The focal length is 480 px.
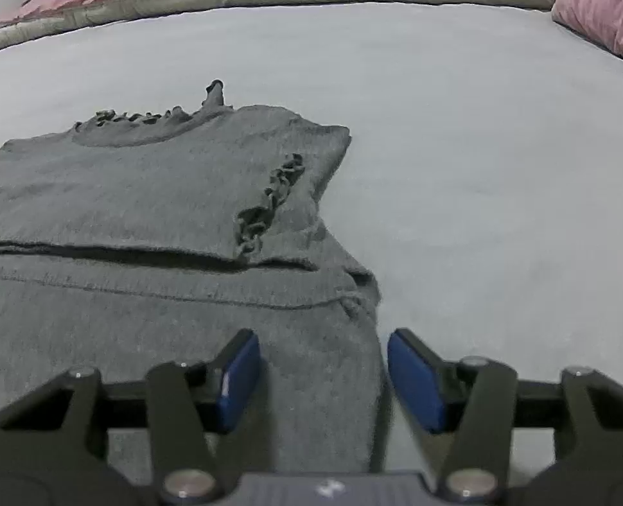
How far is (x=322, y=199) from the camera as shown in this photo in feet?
0.859

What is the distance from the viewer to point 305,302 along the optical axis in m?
0.186

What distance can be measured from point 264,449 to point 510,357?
0.095 meters

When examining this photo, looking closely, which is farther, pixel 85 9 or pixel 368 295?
pixel 85 9

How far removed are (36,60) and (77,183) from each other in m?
0.696

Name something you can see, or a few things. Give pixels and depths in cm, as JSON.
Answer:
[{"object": "grey bed sheet", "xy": [544, 185], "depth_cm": 25.6}]

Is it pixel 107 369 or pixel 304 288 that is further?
pixel 304 288

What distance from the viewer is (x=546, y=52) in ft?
1.636

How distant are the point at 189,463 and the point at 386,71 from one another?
452 millimetres

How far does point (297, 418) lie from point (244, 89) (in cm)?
36.7

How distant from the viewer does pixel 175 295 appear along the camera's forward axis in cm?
19.9

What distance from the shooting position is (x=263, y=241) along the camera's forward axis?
222 mm

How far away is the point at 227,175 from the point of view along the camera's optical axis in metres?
0.281

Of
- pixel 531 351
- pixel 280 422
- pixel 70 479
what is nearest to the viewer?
pixel 70 479

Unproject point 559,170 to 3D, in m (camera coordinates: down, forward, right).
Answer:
(-0.051, 0.268, 0.156)

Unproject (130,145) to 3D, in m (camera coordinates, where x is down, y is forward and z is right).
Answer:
(-0.084, 0.354, -0.145)

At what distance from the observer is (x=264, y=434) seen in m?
0.134

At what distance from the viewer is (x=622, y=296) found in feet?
0.587
